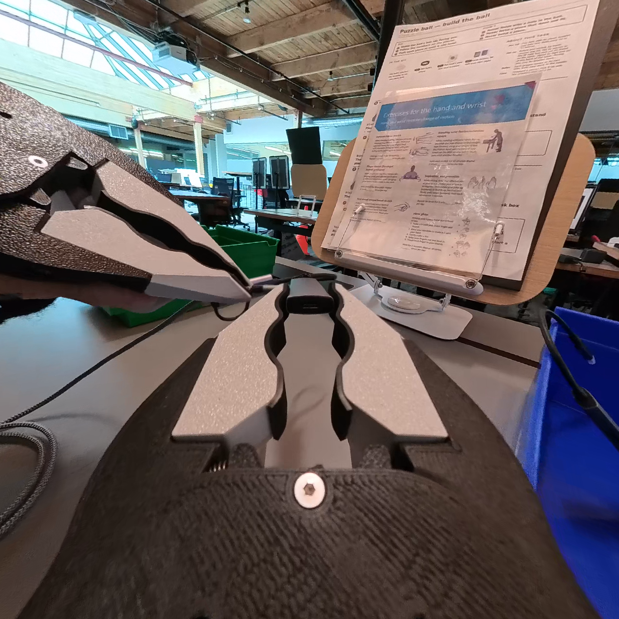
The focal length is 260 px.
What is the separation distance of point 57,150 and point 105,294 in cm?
6.7

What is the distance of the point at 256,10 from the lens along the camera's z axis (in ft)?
13.613

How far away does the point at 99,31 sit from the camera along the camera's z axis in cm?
444.0

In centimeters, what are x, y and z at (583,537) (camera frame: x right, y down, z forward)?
(18.0, 15.0, 17.1)

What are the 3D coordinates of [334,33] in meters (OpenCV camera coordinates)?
(0.442, -4.831, 4.538)

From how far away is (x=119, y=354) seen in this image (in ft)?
1.001

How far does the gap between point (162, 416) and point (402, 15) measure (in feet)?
3.304

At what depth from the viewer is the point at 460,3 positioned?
2639 millimetres

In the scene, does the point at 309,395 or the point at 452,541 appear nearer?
the point at 452,541

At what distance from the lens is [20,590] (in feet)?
0.424

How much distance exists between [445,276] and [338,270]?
96.78 inches

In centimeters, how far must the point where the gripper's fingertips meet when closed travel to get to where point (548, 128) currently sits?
41.6

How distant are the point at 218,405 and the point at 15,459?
23.5 cm

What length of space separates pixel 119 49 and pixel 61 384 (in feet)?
24.437

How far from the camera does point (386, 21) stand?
2.177 feet

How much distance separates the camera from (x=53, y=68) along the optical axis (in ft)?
14.858

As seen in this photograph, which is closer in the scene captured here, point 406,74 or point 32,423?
point 32,423

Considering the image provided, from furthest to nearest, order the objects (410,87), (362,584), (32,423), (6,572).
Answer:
1. (410,87)
2. (32,423)
3. (6,572)
4. (362,584)

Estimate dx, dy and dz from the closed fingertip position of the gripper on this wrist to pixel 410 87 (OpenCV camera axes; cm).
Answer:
(16.9, -35.7, 28.3)

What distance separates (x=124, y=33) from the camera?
398.0 cm

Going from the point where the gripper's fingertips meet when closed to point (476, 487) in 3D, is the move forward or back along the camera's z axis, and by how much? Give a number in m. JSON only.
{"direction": "back", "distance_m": 0.099}

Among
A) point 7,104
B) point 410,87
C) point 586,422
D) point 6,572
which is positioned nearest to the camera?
point 7,104

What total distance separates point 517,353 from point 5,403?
0.601 meters

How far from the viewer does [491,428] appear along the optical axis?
0.213 ft

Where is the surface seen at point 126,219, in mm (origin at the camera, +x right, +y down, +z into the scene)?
(-97, -48, 137)

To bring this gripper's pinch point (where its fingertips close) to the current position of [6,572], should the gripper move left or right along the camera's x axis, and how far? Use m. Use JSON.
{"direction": "left", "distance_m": 0.157}

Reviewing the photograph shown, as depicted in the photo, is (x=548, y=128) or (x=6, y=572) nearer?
(x=6, y=572)
